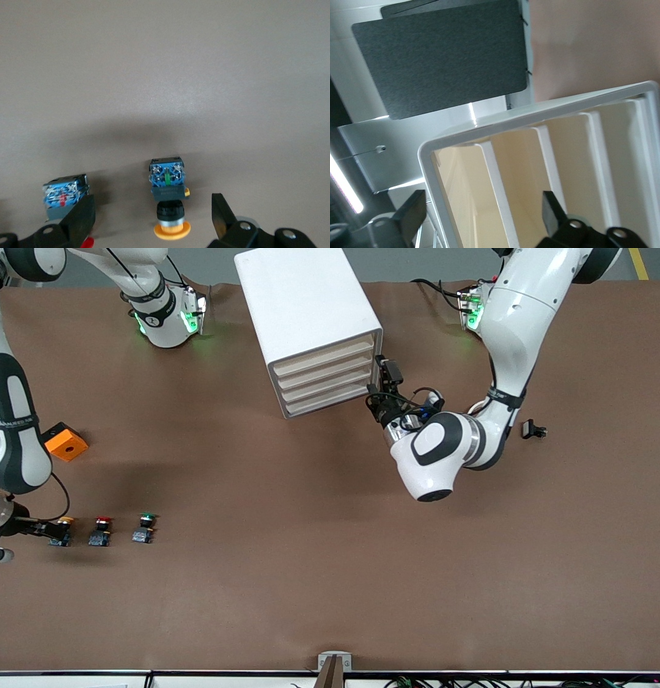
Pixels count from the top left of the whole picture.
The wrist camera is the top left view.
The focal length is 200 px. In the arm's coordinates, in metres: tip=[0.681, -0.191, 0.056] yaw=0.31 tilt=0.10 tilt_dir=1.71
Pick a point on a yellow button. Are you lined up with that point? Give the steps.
Yellow button: at (168, 198)
Spot straight below the gripper: (154, 184)
Gap right in the picture ~ 0.013 m
Gap up in the picture ~ -0.015 m
Picture right, in the arm's axes = (cos(yaw), sin(yaw)) = (cos(0.31), sin(0.31)) = (0.952, 0.305)
Picture up, in the arm's axes = (-sin(yaw), cos(yaw)) = (-0.305, 0.952)
Move = gap right * picture right + gap up * picture up = 0.013 * (0.952, 0.305) + (-0.015) * (-0.305, 0.952) = (0.017, -0.010) m
New position = tip + move = (0.681, -0.191) + (0.017, -0.010) = (0.698, -0.201) m
Length of the move = sqrt(0.017**2 + (-0.010)**2) = 0.01972 m
Lined up (within 0.02 m)? 0.01972 < 0.02, so yes
